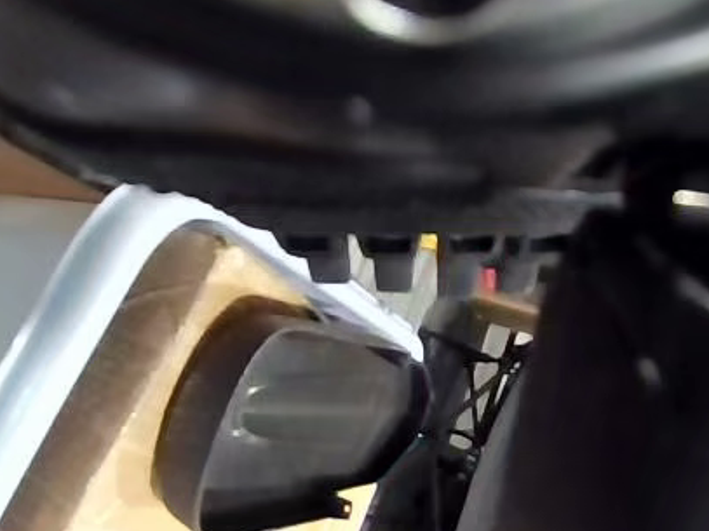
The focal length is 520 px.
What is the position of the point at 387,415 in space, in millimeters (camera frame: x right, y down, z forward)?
(32, 143, 483)

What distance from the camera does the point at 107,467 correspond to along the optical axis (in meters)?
0.29

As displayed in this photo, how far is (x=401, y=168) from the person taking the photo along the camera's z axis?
0.180 feet

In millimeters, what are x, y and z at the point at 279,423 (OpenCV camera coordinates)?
(-51, 112, 367)

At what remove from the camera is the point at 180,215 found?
317 millimetres

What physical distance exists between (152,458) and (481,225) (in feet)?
0.96

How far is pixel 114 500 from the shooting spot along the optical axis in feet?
0.97

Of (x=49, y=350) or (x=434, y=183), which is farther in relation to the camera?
(x=49, y=350)

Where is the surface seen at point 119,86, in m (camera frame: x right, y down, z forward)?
(-0.020, -0.015, 0.052)

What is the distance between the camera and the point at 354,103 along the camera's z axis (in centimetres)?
5.0

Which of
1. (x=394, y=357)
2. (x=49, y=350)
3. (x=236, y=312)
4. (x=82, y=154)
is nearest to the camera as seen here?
(x=82, y=154)

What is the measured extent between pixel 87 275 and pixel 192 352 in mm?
65

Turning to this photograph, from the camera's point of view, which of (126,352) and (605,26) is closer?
(605,26)

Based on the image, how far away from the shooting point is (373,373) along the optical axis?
0.45m

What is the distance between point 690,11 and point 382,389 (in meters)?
0.45

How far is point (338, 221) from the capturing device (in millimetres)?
77

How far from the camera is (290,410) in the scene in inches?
14.57

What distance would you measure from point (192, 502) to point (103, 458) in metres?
0.05

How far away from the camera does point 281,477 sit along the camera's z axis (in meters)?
0.38

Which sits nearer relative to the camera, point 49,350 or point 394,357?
point 49,350

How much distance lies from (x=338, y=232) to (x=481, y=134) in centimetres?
3.8

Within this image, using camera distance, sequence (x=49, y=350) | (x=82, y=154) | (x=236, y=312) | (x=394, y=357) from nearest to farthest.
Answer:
(x=82, y=154), (x=49, y=350), (x=236, y=312), (x=394, y=357)
